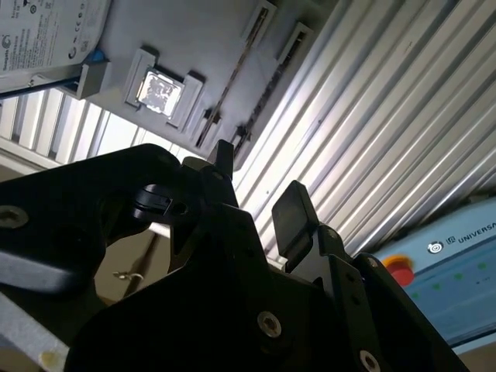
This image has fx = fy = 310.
how wide the square silver processor chip is?
about 1.4 inches
Which object has the greater depth, the square silver processor chip or the red button?
the red button
